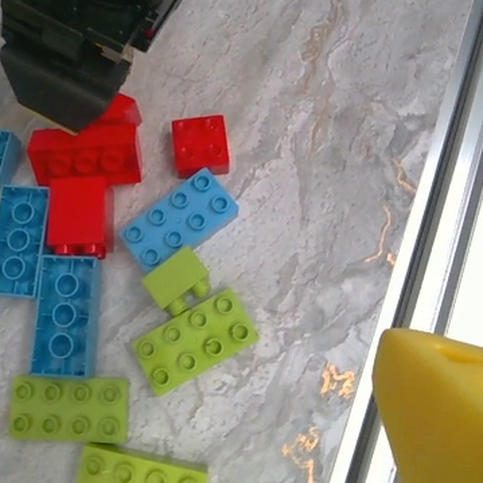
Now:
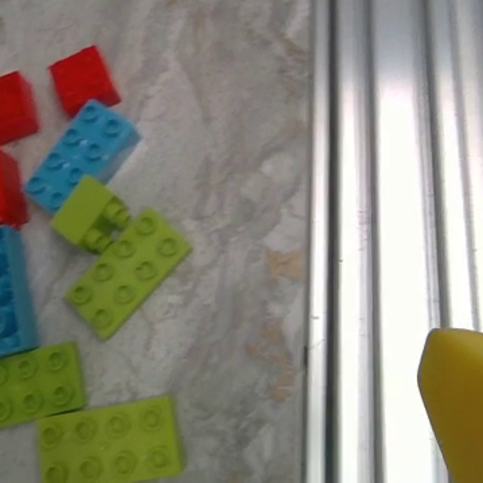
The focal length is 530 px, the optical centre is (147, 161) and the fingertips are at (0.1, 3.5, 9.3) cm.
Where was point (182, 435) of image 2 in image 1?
out of view
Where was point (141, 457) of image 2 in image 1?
out of view
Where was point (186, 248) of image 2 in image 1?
[254, 337]
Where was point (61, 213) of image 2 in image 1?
[154, 274]
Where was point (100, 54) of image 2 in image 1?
[225, 127]
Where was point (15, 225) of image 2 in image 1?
[100, 257]
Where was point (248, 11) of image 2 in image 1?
[371, 127]
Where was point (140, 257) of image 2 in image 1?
[210, 333]
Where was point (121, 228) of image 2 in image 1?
[199, 298]
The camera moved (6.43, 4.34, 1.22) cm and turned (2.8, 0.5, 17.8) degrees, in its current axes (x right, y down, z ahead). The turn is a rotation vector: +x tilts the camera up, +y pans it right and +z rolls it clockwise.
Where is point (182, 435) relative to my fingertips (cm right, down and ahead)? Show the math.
Same point in image 1: out of view, so can't triangulate
Depth ≈ 24.5 cm
Right of the camera = (x - centre x) * depth / focal length = (182 - 147) * 24.5 / 530 = 1.6 cm
Down from the camera = (y - centre y) * depth / focal length = (435 - 161) * 24.5 / 530 = 12.7 cm
Offset = (right, down, depth) - fingertips = (1.6, 12.7, 24.5) - (0.1, 3.5, 9.3) = (1.5, 9.2, 15.2) cm
Is that point where the fingertips would close? no
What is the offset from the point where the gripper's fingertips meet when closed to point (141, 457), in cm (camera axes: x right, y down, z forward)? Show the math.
Same point in image 1: out of view, so can't triangulate
Depth ≈ 23.0 cm
Right of the camera ≈ -0.3 cm
Down from the camera ≈ 13.0 cm
Offset = (right, down, depth) - fingertips = (-0.3, 13.0, 23.0) - (0.1, 3.5, 9.3) = (-0.4, 9.5, 13.7) cm
Is that point where the fingertips would close? no
